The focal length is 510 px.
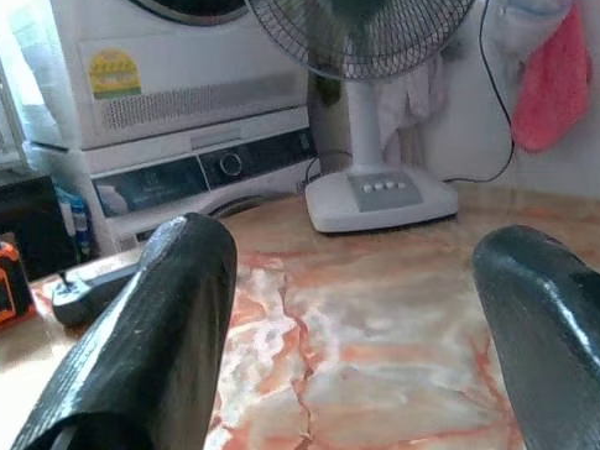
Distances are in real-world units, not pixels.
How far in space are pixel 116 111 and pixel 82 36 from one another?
144 mm

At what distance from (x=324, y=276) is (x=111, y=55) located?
0.610m

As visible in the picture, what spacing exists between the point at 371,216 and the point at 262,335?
0.291 m

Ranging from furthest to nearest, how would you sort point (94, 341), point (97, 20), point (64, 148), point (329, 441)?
point (64, 148) → point (97, 20) → point (329, 441) → point (94, 341)

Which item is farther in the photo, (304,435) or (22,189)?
(22,189)

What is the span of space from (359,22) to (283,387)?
54.3 centimetres

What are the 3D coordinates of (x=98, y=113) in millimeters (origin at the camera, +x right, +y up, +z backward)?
(-379, 212, -955)

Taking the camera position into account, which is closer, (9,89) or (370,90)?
(370,90)

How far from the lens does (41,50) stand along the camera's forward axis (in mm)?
959

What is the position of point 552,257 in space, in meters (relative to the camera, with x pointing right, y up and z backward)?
(0.043, -0.006, -0.084)

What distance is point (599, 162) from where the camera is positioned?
0.887m

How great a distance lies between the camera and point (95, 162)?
985 millimetres

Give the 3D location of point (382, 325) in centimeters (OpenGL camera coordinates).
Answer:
(8.5, -10.3, -51.1)

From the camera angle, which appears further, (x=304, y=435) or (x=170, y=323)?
(x=304, y=435)

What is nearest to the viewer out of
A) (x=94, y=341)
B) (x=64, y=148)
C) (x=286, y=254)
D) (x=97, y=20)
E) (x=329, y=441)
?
(x=94, y=341)

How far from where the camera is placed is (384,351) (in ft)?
1.532

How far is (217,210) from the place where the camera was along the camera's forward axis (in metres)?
1.083

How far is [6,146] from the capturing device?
1.050 m

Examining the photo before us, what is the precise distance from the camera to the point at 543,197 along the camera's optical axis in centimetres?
81.0

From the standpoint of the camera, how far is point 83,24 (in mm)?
890

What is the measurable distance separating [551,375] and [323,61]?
2.365 feet

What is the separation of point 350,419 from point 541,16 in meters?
0.762

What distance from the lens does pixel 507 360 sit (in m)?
0.090
